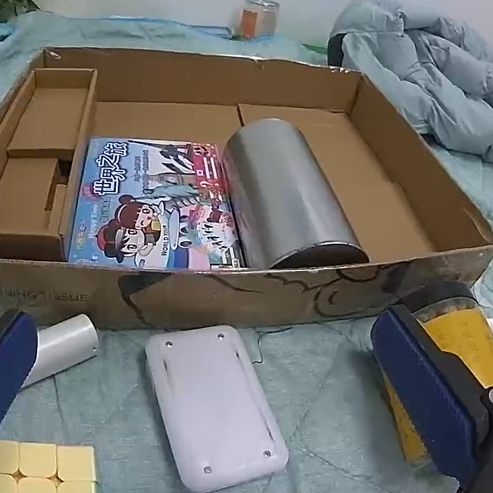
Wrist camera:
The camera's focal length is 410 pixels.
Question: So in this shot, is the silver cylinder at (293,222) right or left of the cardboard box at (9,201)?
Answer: right

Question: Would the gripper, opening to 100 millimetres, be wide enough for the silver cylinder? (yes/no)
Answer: yes

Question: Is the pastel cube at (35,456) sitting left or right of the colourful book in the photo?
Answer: left

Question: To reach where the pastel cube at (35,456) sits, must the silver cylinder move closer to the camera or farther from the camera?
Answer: closer

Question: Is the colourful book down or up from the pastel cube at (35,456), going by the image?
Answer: up

